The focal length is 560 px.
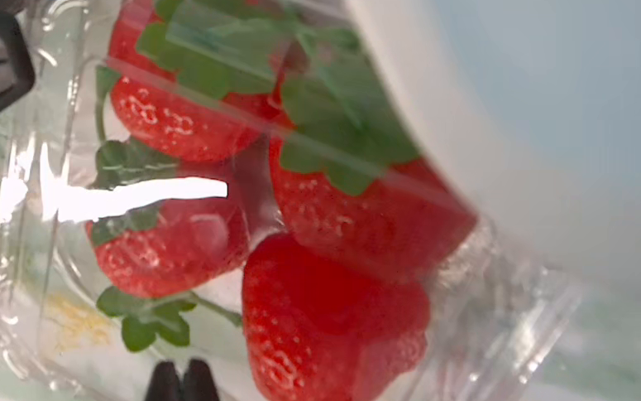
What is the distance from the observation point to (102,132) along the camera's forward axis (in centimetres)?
12.5

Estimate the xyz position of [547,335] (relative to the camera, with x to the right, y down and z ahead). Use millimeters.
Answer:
(43, 24, 141)

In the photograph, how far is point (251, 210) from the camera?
0.124m

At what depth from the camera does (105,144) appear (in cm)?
12.5

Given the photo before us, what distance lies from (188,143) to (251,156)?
0.013 meters

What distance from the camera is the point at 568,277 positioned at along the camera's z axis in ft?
0.447

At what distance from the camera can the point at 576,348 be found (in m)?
0.142

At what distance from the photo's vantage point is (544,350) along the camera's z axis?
0.464ft

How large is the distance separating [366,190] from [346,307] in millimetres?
22

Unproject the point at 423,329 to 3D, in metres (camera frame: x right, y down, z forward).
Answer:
(0.019, 0.023, 0.133)

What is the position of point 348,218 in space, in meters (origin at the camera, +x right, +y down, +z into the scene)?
(0.004, 0.002, 0.114)

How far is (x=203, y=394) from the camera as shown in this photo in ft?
0.288

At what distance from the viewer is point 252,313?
0.398 ft

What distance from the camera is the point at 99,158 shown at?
0.125 meters
